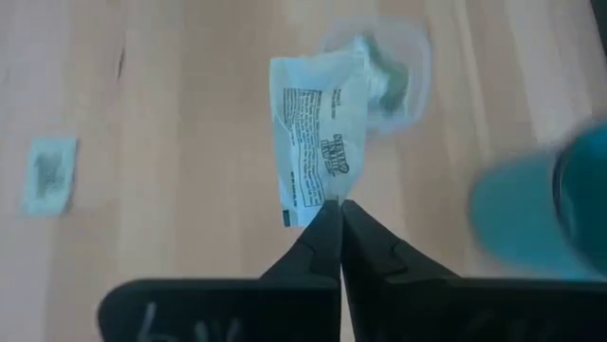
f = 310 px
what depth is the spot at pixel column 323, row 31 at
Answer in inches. 11.5
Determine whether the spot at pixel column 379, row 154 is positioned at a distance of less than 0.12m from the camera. No
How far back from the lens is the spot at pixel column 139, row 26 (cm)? 27.0
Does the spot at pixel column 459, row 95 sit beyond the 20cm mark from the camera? Yes
